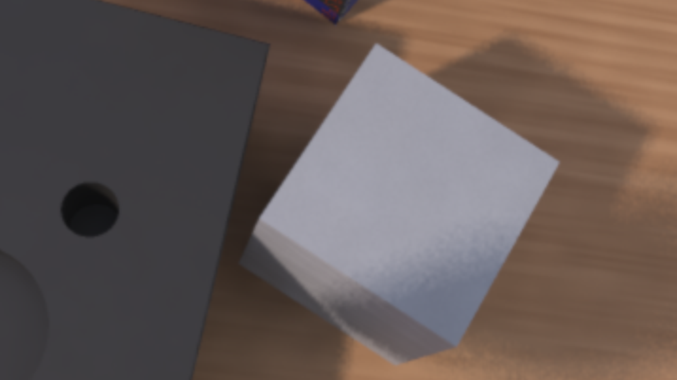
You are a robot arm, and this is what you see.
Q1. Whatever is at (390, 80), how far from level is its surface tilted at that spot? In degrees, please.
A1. 0

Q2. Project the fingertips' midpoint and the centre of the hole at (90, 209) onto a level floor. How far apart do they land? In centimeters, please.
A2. 5.9

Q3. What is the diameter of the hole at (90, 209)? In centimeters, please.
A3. 1.1

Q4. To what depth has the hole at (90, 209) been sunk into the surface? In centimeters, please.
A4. 1.7

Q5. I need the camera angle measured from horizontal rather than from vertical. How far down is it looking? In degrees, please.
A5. 70

